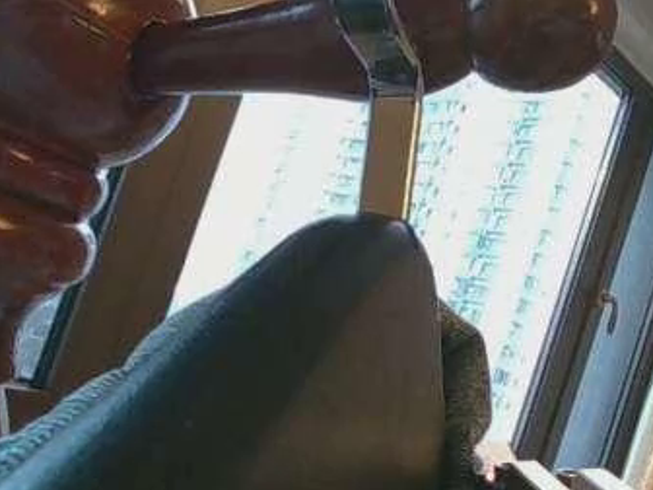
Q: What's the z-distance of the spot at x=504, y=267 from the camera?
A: 1996 mm.
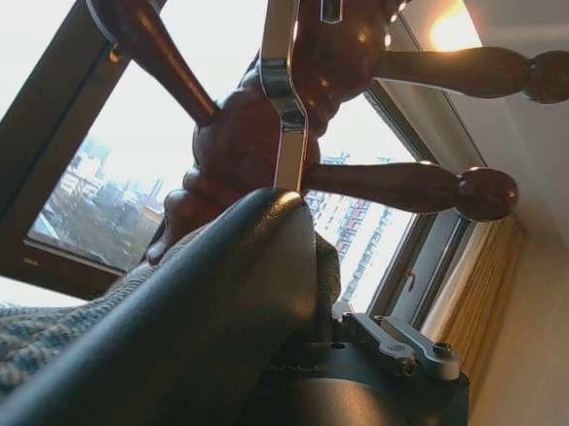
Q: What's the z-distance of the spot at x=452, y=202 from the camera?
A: 200 mm.
